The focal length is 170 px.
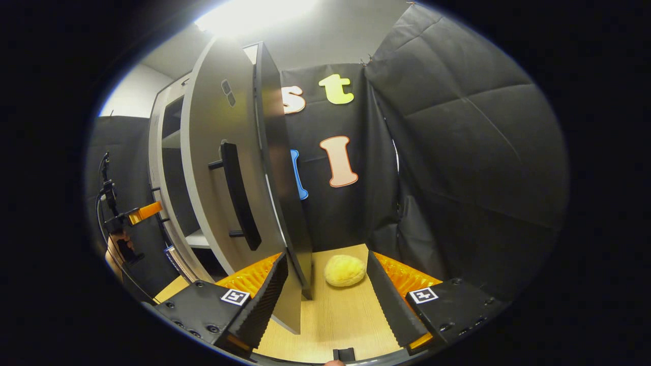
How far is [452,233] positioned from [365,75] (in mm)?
1143

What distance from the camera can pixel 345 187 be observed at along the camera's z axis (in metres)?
0.937

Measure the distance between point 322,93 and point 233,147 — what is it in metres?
0.945

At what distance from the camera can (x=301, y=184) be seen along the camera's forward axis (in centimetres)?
91.3

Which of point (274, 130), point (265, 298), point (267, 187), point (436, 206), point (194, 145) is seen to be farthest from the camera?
point (436, 206)

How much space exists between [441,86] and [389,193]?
2.294ft

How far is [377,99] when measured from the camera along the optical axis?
821mm

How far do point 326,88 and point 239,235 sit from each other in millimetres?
1062

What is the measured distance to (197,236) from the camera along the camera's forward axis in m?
0.482

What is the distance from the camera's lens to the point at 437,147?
47.8 cm

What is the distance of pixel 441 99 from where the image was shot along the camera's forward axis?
36.4 centimetres

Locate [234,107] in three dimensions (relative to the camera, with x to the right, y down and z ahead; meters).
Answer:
(-0.164, -0.161, 0.227)

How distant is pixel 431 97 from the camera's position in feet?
1.320

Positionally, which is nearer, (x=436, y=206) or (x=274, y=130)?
(x=274, y=130)

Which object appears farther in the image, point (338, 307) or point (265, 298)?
point (338, 307)

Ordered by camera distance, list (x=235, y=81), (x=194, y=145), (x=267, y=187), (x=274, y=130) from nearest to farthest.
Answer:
(x=194, y=145), (x=235, y=81), (x=267, y=187), (x=274, y=130)

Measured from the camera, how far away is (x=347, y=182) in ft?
3.064

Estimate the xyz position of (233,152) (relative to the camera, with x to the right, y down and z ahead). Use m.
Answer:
(-0.109, -0.046, 0.167)

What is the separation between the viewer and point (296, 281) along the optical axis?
0.403 meters

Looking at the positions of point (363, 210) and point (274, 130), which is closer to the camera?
point (274, 130)

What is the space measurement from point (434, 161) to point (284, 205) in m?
0.556

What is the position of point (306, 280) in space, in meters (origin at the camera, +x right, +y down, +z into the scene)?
(-0.061, 0.334, 0.437)

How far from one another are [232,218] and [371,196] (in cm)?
84.9
